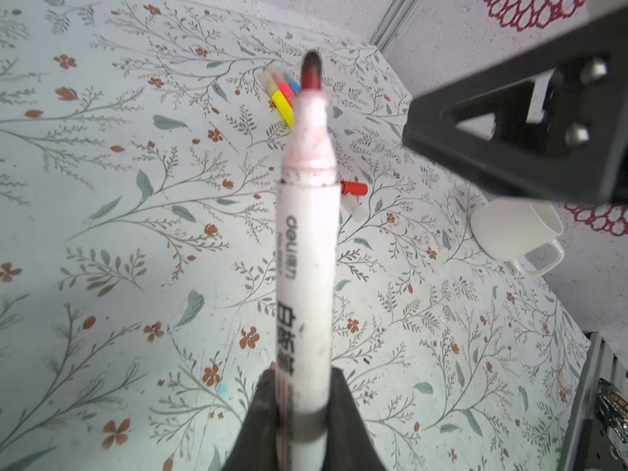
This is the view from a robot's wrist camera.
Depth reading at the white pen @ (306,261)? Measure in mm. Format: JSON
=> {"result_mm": 59}
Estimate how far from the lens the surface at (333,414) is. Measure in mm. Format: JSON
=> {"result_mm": 71}
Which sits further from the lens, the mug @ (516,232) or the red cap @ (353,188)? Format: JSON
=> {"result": "mug"}
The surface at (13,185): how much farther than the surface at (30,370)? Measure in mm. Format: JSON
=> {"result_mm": 33}
